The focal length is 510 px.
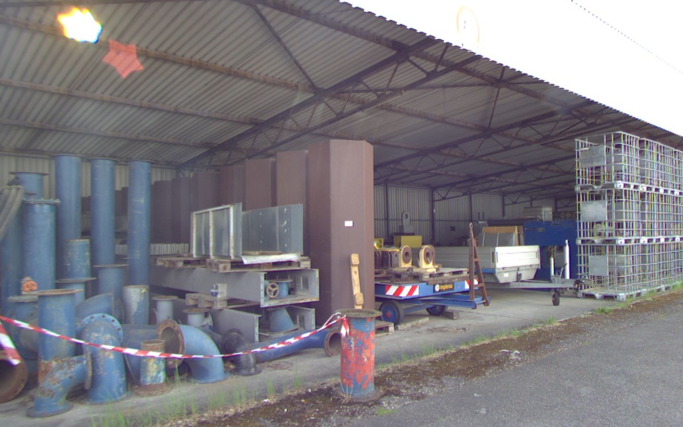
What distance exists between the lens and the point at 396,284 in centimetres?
758

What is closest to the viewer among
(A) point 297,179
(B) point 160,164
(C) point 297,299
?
(C) point 297,299

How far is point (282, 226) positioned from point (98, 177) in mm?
2820

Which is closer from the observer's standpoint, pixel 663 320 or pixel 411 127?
pixel 663 320

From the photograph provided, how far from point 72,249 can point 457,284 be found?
566 centimetres

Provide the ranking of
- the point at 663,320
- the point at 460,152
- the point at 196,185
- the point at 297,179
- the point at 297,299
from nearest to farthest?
the point at 297,299 < the point at 297,179 < the point at 663,320 < the point at 196,185 < the point at 460,152

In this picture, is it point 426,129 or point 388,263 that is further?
point 426,129

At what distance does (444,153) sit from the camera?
21.9m

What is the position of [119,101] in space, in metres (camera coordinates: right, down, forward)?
(-5.40, -2.61, 12.50)

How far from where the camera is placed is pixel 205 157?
1904cm

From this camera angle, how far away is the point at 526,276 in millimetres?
10977

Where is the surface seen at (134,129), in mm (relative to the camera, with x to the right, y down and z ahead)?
(-6052, -2361, 15041)

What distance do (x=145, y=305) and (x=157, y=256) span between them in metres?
1.54

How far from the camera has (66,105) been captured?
12779 millimetres

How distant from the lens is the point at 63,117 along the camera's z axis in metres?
13.5

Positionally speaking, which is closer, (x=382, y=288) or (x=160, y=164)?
(x=382, y=288)

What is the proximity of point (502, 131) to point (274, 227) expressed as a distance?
13.7m

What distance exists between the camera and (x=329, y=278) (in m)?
6.99

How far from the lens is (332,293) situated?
6956 mm

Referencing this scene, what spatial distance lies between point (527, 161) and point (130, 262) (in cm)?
2166

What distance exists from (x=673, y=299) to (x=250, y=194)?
356 inches

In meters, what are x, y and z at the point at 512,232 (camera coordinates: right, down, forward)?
(4.91, 0.54, 14.74)

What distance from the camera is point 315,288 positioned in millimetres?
7205
